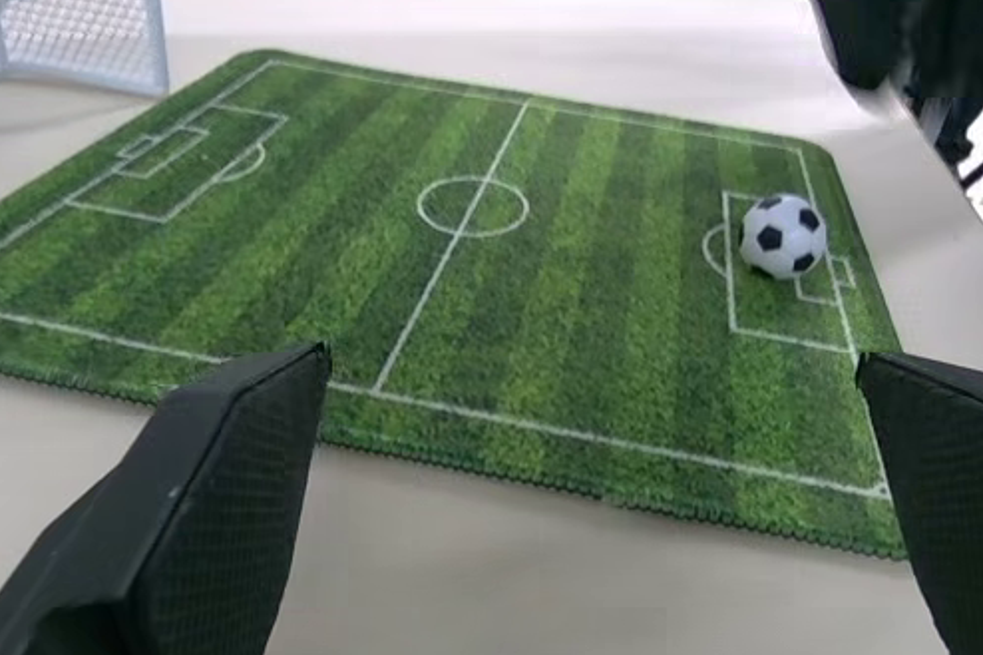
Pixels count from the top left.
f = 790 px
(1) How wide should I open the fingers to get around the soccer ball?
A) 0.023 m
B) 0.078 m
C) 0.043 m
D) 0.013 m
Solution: A
